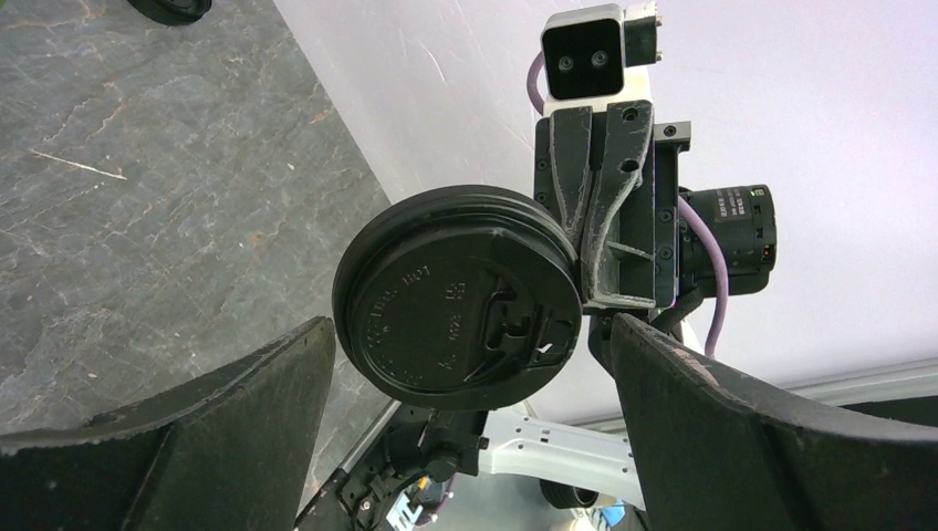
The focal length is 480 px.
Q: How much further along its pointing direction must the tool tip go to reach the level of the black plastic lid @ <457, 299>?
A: around 1.0 cm
